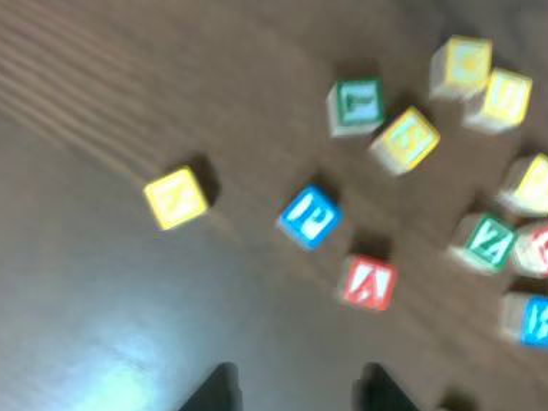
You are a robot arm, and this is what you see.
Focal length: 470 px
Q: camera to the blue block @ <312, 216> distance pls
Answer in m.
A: It's 0.304 m away.
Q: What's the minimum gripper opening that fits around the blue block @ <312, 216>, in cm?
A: Just about 3.5 cm.
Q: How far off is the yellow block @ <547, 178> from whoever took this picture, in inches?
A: 12.5 in or so.
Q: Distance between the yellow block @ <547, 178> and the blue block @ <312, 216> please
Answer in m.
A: It's about 0.165 m.
